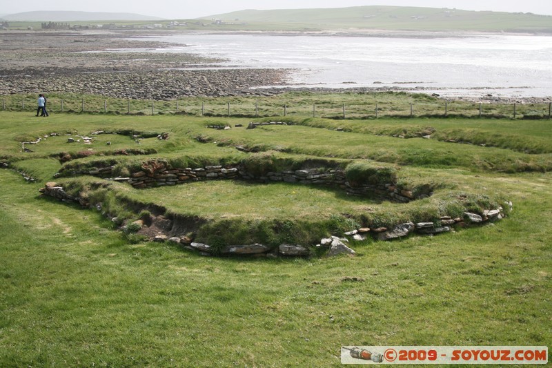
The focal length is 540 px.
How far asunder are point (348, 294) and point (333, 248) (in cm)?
332

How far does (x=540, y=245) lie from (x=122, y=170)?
18.1 metres

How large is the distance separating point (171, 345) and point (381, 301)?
4826 mm

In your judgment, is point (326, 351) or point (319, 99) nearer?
point (326, 351)

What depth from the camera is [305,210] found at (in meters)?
18.2

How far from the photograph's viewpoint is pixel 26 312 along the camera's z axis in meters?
12.8

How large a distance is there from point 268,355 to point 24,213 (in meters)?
15.1

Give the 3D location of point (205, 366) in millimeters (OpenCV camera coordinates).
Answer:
(-1329, 3436, 10141)

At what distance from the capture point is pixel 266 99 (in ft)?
216

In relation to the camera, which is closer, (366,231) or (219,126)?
(366,231)

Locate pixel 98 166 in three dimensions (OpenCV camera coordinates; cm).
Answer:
(-880, -85, 2673)

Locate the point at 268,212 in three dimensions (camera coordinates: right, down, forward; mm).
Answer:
(-241, 964, 17953)

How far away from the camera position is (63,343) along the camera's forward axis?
1130 cm

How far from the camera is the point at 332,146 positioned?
1207 inches

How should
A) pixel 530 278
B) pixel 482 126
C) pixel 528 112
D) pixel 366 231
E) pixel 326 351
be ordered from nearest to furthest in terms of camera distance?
pixel 326 351 → pixel 530 278 → pixel 366 231 → pixel 482 126 → pixel 528 112

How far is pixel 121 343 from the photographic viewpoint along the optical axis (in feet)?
36.4

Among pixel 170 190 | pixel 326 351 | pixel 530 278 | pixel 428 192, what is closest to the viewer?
pixel 326 351

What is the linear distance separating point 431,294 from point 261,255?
5483 millimetres

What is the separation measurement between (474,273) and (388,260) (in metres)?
2.40

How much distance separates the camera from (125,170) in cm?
2553

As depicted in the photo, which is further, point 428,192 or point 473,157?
point 473,157

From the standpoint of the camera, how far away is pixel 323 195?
23312 millimetres

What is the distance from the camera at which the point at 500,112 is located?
1871 inches
